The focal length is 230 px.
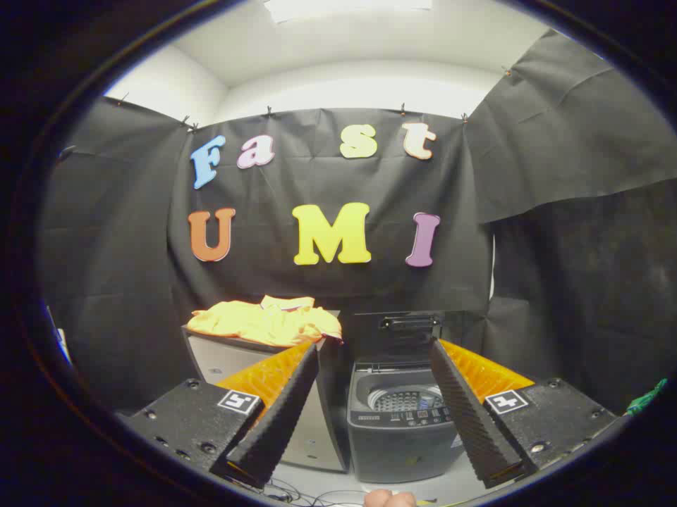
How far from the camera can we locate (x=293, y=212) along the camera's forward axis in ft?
3.46

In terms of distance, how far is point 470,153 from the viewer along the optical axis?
954 mm

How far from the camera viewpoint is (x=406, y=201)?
1.02 m

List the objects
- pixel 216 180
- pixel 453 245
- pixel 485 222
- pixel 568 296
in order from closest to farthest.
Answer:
pixel 568 296
pixel 485 222
pixel 453 245
pixel 216 180

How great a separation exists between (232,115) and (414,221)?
4.678 ft

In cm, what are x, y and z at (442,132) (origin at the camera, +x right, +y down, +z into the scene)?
(54.4, -79.5, 99.7)

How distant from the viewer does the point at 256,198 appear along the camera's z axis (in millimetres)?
1085

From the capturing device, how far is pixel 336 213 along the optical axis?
103.8cm

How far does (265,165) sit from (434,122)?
974mm

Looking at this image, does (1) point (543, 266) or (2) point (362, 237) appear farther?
(2) point (362, 237)

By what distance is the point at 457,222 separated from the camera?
977 mm

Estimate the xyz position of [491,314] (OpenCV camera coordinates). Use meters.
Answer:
(0.708, 0.337, 0.859)

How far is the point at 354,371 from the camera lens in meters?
0.63

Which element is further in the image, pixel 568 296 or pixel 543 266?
pixel 543 266

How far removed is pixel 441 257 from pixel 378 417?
85.6cm

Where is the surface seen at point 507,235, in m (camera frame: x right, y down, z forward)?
(0.754, -0.099, 0.816)

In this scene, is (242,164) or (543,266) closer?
(543,266)

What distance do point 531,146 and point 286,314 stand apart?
3.201 ft

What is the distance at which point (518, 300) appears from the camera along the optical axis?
2.391ft

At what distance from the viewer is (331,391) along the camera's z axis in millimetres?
479

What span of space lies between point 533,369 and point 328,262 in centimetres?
108.8

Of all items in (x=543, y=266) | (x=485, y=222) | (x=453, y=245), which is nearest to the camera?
(x=543, y=266)

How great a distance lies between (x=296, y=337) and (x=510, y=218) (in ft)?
3.13
